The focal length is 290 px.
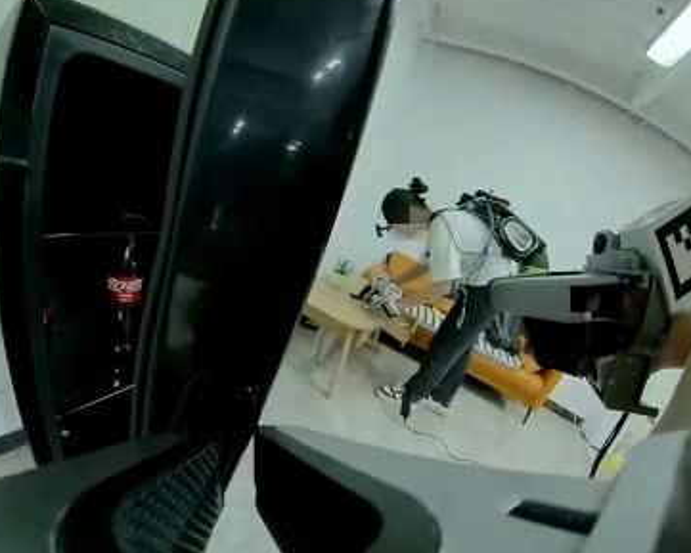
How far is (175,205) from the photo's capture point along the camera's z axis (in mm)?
75

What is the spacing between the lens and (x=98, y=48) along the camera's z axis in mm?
113

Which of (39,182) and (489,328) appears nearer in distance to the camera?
(39,182)

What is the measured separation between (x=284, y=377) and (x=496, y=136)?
106.98 inches

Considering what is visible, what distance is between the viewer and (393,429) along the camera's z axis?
1523mm

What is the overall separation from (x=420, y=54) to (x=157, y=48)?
10.574 feet

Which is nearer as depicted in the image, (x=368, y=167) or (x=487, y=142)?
(x=368, y=167)

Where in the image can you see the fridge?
[67, 226]

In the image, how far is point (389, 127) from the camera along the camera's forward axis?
7.714 feet

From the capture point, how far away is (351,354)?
6.746ft

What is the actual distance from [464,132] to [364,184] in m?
1.196

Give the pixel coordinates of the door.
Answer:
(288, 148)

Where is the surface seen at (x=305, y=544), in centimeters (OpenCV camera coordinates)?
(-0.6, 7.9, 6.8)

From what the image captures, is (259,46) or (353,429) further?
(353,429)

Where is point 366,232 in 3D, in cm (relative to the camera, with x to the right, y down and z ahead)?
(19.3, -39.1, 265.3)

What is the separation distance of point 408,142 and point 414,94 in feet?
1.566

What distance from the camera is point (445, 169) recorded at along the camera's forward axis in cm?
269.3

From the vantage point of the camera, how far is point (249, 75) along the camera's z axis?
72 millimetres

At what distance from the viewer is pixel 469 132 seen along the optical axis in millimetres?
2600
